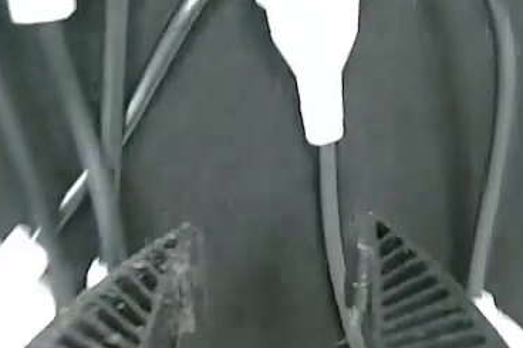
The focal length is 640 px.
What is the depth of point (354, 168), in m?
0.165
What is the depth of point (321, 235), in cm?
16.9
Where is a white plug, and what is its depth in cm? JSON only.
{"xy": [310, 6], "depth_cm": 14.8}
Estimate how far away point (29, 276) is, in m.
0.151
